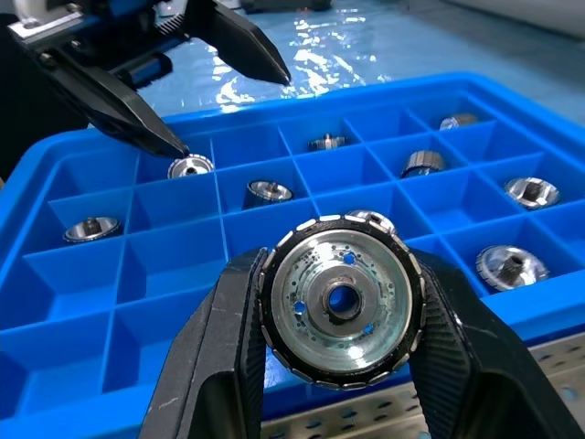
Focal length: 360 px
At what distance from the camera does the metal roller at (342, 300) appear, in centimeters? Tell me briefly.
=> The metal roller at (342, 300) is at a depth of 8.1 centimeters.
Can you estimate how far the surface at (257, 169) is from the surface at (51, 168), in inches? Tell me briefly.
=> From the surface at (51, 168) to the surface at (257, 169) it is 5.9 inches.
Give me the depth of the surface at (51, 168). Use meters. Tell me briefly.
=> From the viewpoint of this photo, the surface at (51, 168) is 0.256 meters away.
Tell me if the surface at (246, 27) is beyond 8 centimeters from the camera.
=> yes
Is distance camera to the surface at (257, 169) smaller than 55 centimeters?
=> yes
